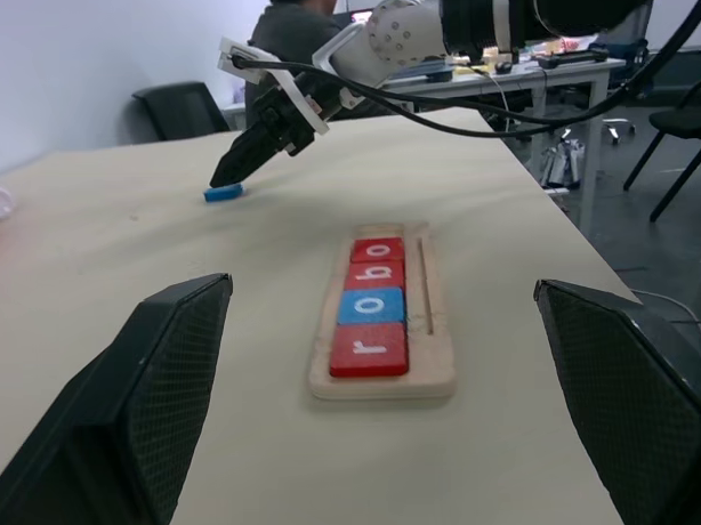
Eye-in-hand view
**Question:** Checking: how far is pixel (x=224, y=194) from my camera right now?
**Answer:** 16.4in.

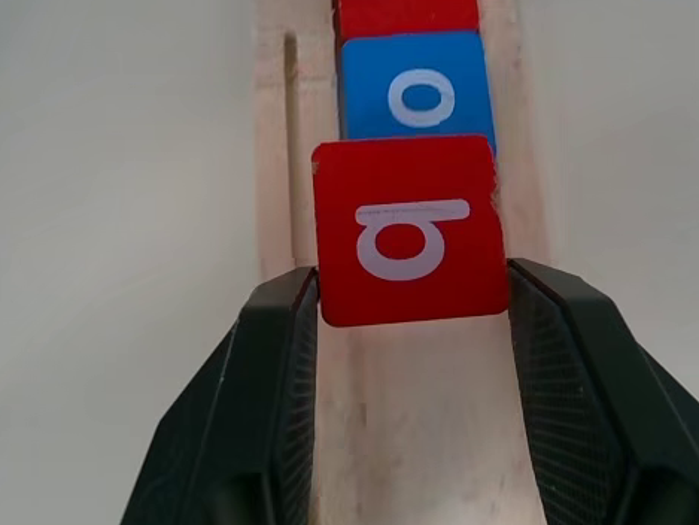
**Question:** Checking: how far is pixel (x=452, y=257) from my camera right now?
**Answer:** 3.9in.

